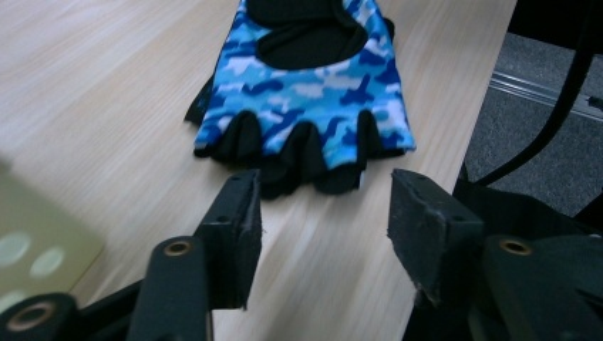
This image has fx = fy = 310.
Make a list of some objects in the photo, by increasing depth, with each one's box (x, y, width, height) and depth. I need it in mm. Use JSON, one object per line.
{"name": "beige box with dots", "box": [0, 166, 102, 147], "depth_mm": 94}
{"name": "blue camouflage fingerless glove", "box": [186, 0, 229, 197], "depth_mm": 133}

